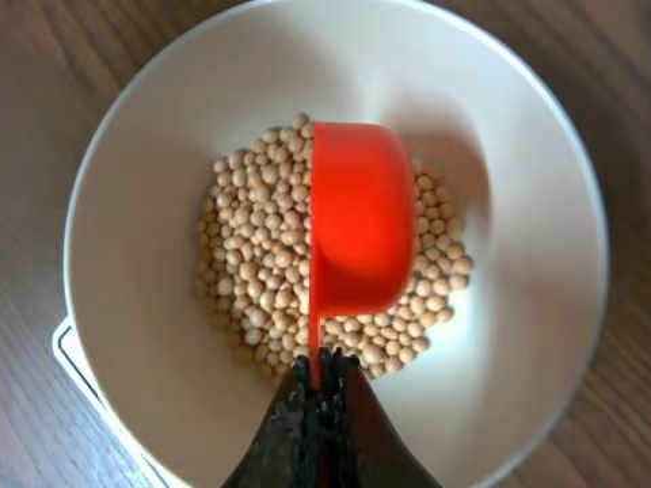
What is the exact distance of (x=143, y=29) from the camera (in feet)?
0.848

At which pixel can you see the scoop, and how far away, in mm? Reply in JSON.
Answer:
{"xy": [358, 216], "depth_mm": 112}

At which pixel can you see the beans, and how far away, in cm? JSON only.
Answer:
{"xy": [247, 271], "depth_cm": 19.2}

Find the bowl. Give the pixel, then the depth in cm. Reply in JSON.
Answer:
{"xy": [518, 204], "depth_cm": 14.8}

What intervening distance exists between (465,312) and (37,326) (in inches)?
9.61

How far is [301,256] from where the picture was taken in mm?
193

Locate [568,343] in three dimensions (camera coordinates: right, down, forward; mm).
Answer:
(69, 28, 126)

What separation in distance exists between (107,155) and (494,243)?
145mm

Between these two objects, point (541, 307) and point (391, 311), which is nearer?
point (541, 307)

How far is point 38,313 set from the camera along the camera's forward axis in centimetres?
25.8

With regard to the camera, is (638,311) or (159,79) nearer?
(159,79)

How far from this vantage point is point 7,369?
259 mm

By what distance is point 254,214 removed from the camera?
0.194 m

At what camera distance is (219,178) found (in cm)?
19.6

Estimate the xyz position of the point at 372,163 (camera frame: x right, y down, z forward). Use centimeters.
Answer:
(1.2, -2.1, 11.7)

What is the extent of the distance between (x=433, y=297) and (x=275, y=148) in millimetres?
94

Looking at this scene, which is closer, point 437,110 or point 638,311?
point 437,110

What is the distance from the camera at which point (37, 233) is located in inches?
10.26

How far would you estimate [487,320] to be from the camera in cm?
16.9

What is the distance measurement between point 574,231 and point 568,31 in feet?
0.509
